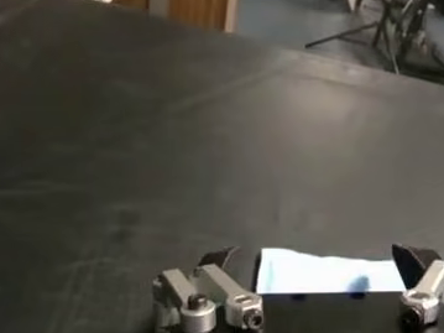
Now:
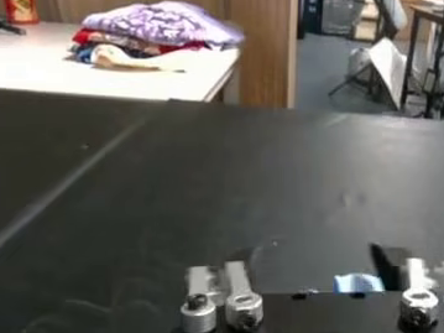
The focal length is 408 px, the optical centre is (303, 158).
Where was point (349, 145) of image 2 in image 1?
[298, 105]
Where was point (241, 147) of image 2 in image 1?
[148, 94]
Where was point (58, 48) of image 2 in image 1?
out of view
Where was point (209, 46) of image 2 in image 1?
out of view
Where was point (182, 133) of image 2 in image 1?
[60, 56]
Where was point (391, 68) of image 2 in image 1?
out of view
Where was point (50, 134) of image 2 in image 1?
out of view
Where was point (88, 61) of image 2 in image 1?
out of view
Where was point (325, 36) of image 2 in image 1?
out of view
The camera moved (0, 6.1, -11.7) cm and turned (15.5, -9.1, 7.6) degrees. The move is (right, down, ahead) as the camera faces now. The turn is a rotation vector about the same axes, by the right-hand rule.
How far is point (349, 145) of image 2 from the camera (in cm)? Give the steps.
In image 1: (298, 105)
Lens distortion: small
Without the rotation = (298, 105) rotated by (-15.5, 9.1, -7.6) degrees = (364, 213)
Parallax in y = 213 - 145 = 68 px
Pixels from centre = 213 - 158 = 55 px
Depth = (focal length * move down - pixels from centre * move ahead) / parallax = (408 * 6.1 - 55 * (-11.7)) / 68 = (2488.8 - (-643.5)) / 68 = 3132.3 / 68 = 46.1 cm
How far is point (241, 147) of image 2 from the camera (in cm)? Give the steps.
In image 1: (148, 94)
Lens distortion: small
Without the rotation = (148, 94) rotated by (-15.5, 9.1, -7.6) degrees = (219, 221)
Parallax in y = 221 - 147 = 74 px
Pixels from centre = 221 - 158 = 63 px
Depth = (focal length * move down - pixels from centre * move ahead) / parallax = (408 * 6.1 - 63 * (-11.7)) / 74 = (2488.8 - (-737.1)) / 74 = 3225.9 / 74 = 43.6 cm
